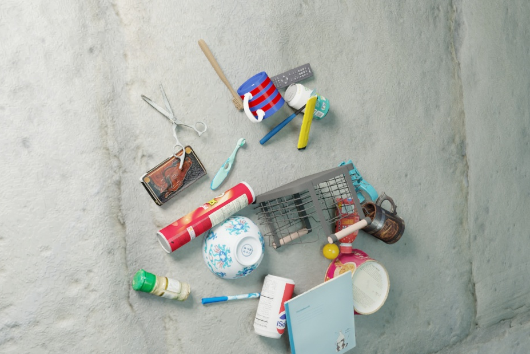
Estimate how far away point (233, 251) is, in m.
1.089
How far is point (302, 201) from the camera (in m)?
1.069
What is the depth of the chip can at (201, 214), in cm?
108.9
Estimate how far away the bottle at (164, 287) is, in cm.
104.6
